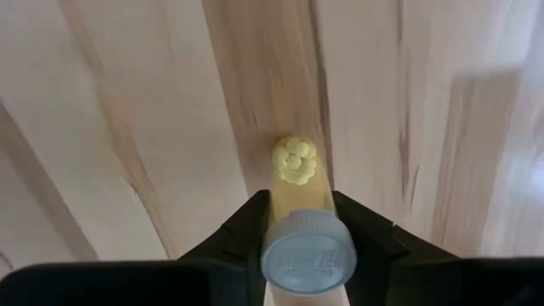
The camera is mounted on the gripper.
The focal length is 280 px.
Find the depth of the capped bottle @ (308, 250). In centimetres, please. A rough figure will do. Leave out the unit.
7
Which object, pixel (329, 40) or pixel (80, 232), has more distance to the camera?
pixel (80, 232)
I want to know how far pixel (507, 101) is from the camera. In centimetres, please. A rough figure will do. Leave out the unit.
12
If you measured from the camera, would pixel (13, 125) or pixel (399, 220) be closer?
pixel (13, 125)
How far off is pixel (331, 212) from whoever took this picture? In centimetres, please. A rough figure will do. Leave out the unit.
7
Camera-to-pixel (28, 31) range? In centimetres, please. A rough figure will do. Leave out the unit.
10
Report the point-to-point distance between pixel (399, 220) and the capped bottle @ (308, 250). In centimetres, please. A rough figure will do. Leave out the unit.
10
